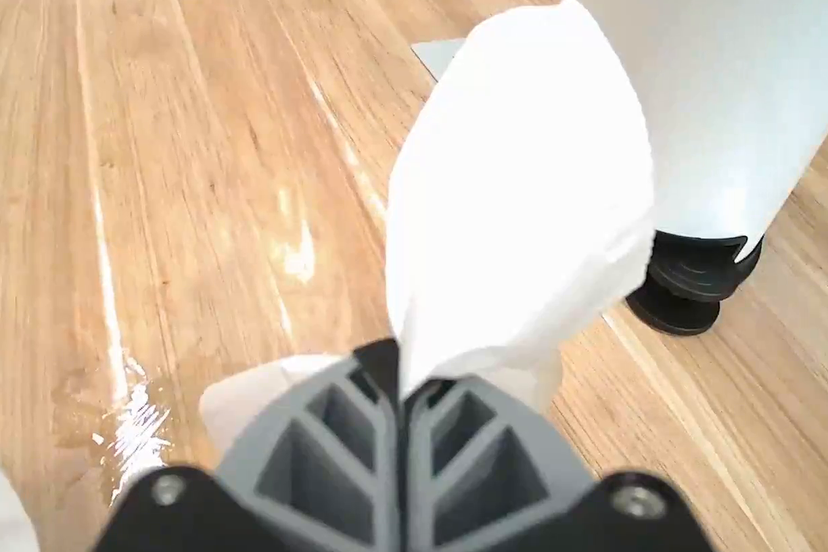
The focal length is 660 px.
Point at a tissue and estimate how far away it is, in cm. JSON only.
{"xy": [517, 193], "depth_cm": 12.0}
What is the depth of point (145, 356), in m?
0.325
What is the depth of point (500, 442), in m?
0.092
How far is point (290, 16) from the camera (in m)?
0.595
